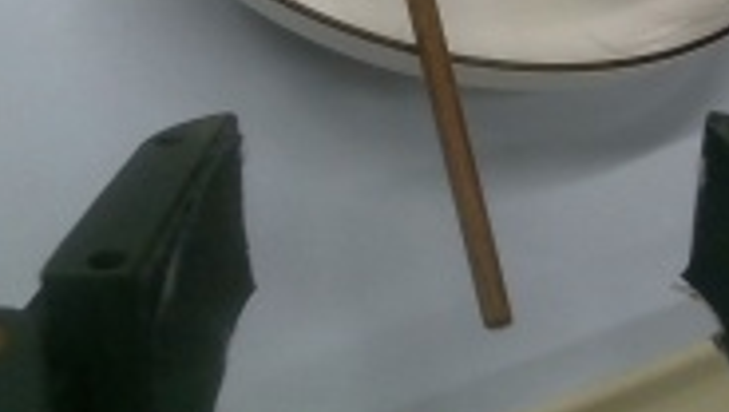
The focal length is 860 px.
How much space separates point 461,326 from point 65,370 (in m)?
0.103

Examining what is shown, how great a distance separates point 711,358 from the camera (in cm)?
15.8

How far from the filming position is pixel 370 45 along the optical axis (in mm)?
158

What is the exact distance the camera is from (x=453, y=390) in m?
0.159

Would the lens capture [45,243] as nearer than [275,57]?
Yes

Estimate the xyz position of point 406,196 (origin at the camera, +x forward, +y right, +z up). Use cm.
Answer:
(17.7, 0.9, 0.2)

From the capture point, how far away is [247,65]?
0.186 meters

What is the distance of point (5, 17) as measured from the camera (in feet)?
0.594

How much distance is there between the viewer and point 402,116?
18.6cm

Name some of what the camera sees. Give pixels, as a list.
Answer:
- chopstick (421, 21)

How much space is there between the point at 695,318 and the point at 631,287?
0.014 m

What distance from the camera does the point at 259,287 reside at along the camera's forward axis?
16.2 cm

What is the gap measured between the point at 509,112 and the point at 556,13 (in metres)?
0.030

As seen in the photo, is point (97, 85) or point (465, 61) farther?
point (97, 85)

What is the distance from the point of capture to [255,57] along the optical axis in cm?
18.7

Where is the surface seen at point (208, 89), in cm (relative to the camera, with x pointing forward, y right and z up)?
(18.1, -3.3, 2.5)

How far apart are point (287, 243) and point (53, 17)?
0.072 meters

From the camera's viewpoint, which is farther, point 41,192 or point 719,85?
point 719,85
